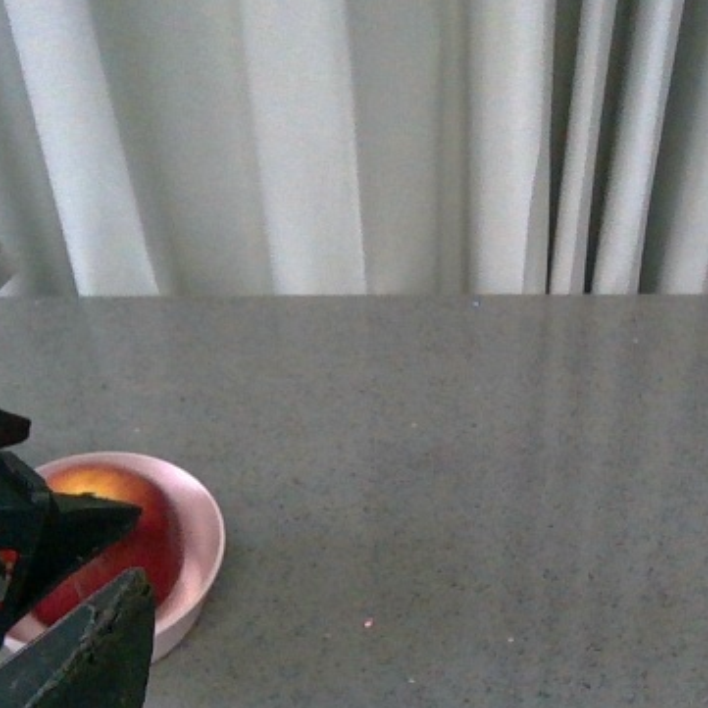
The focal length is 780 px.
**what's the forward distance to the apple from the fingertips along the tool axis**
221 millimetres from the fingertips.

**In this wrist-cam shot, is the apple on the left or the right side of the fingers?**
The answer is left.

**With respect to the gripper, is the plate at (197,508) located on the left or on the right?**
It's left for the plate at (197,508).

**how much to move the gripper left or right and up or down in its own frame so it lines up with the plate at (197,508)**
Move 122 millimetres left and 178 millimetres down.

